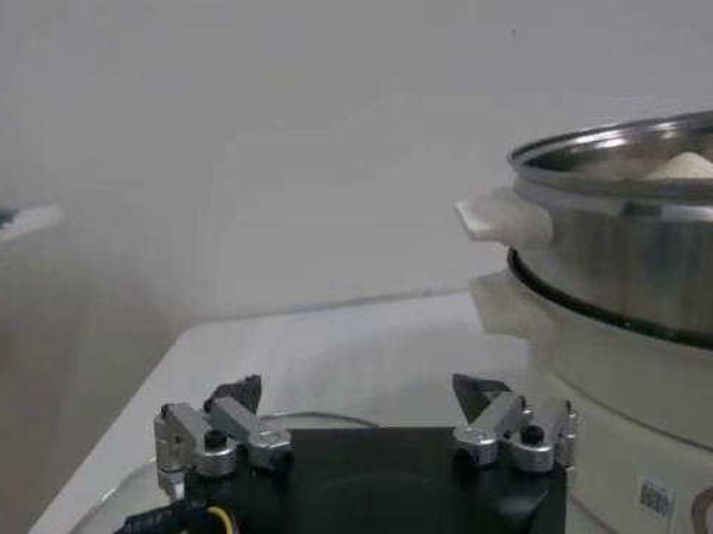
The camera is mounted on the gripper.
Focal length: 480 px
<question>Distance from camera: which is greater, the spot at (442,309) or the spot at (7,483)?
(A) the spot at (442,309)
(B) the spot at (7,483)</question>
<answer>(B)</answer>
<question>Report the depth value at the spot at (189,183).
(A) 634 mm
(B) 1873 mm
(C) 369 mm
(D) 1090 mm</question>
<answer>(A)</answer>
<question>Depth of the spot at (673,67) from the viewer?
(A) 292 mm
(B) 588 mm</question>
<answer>(B)</answer>
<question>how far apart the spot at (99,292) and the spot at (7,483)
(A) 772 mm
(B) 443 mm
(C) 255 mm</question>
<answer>(B)</answer>
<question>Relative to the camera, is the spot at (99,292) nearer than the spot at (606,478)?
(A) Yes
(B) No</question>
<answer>(B)</answer>
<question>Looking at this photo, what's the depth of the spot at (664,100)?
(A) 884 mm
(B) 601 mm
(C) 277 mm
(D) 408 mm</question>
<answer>(B)</answer>
